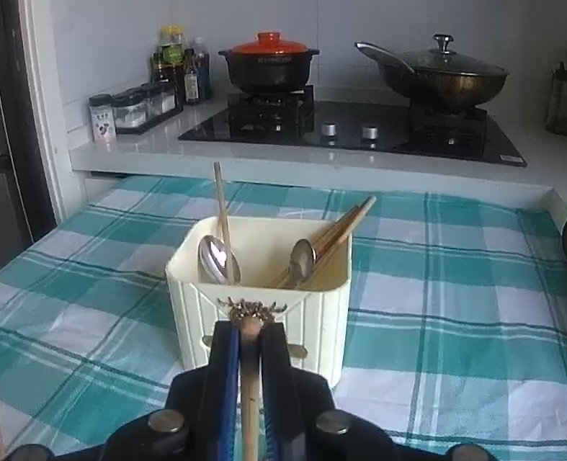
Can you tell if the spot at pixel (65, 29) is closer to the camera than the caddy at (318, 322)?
no
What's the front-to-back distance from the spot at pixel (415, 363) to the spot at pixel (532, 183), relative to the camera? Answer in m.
0.277 metres
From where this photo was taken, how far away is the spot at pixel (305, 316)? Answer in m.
0.362 metres
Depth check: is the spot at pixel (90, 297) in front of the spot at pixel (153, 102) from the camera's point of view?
yes
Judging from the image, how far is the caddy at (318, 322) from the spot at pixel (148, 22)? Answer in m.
1.139 metres
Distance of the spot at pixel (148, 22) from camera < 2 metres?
yes
